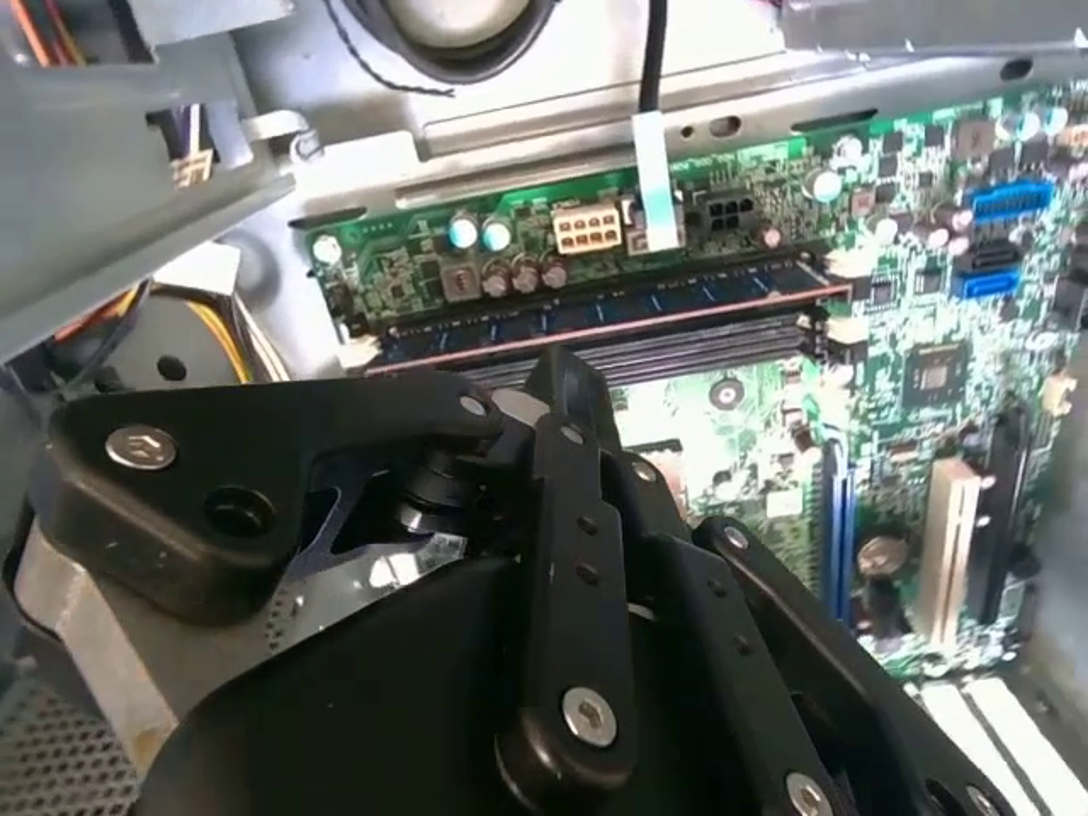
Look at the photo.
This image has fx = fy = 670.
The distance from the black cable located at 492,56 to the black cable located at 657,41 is 5cm.
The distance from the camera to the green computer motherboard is 20cm.
